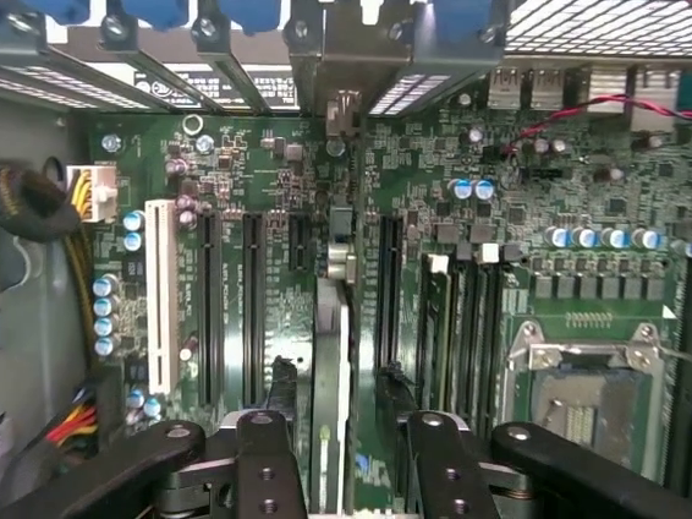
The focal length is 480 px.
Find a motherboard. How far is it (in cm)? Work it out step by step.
Position in the image: (516, 279)
Edge pixels: (98, 319), (684, 288)
Apparent span = √((684 - 98)² + (319 - 288)²) = 587 px
Physical span ≈ 27.1 cm
Distance = focal length × physical span / apparent span = 480 × 27.1 / 587 = 22.2 cm
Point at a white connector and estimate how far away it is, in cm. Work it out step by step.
Position in the image: (160, 212)
Edge pixels: (159, 200), (164, 393)
Apparent span = √((164 - 159)² + (393 - 200)²) = 193 px
Physical span ≈ 8.5 cm
Distance = focal length × physical span / apparent span = 480 × 8.5 / 193 = 21.1 cm
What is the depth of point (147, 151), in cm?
21.4
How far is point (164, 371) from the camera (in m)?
0.21
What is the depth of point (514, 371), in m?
0.23
